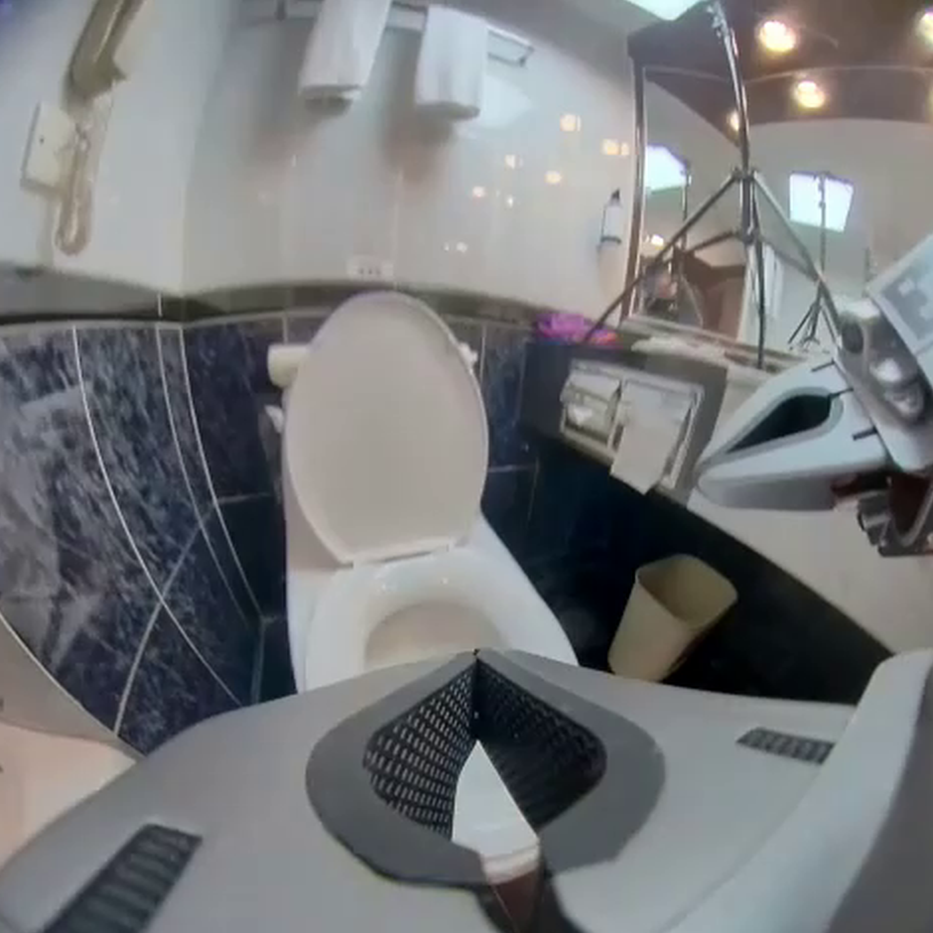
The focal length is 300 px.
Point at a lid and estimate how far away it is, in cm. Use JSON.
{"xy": [386, 409], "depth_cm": 48.8}
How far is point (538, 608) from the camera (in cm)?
45.7
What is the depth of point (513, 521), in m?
1.029
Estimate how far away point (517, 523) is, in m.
1.045
